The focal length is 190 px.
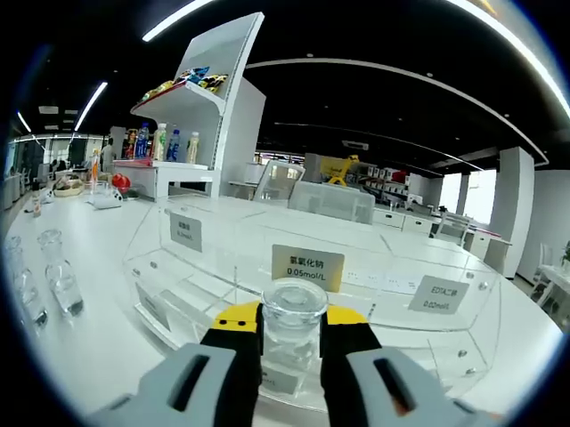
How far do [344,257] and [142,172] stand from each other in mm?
905

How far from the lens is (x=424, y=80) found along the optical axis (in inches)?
62.73

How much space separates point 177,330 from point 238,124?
3232mm

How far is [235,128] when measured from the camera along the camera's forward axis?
276.9cm

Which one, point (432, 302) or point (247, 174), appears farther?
point (247, 174)

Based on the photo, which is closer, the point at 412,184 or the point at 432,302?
the point at 432,302

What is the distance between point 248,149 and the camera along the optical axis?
324.8 centimetres

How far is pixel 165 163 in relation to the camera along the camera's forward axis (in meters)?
0.63

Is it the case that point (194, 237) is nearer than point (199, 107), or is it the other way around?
point (194, 237)

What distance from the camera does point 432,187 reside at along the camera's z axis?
4.90 m

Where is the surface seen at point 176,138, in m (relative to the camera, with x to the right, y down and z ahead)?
(-0.701, -0.461, 0.914)

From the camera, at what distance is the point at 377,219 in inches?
81.55

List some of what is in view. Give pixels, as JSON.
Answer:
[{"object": "clear acrylic reagent rack", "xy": [191, 286]}, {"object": "clear glass reagent bottle", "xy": [291, 329]}]

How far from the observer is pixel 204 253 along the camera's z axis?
150mm

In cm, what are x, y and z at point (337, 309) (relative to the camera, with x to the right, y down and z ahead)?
(2.5, 5.3, 9.4)

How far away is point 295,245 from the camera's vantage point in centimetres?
12.8

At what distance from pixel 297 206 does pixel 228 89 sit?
77.8 cm

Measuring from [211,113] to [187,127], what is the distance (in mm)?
198
